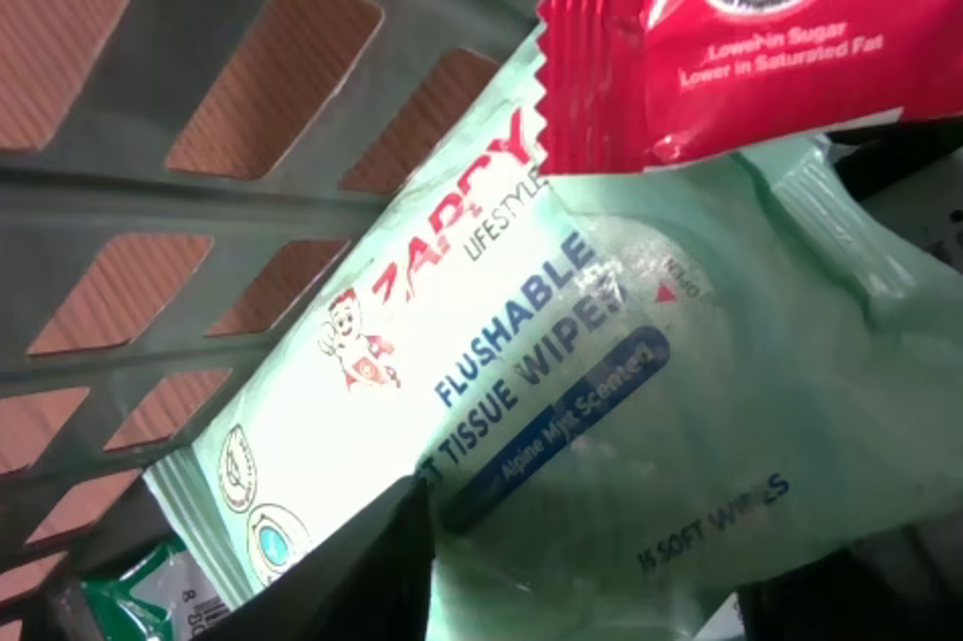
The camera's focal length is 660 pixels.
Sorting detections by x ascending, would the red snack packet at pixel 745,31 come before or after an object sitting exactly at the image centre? After
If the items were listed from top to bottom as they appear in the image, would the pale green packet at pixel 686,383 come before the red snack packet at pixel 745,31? No
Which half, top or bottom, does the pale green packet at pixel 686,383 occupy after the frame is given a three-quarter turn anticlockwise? Bottom
